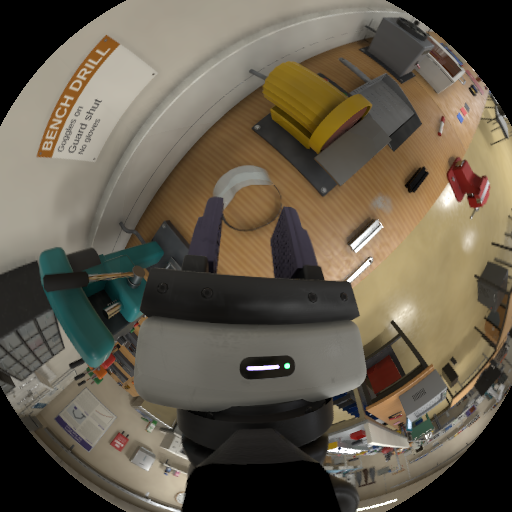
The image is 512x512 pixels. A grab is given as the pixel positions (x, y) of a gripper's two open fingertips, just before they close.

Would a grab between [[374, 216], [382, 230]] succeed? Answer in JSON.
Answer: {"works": false, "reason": "off_balance"}

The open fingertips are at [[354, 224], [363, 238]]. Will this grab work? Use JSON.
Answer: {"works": false, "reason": "finger_hits_object"}

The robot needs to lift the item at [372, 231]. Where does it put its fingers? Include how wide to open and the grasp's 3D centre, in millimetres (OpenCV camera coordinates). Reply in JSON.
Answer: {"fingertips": [[354, 228], [374, 238]], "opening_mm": 72, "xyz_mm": [305, -63, 414]}

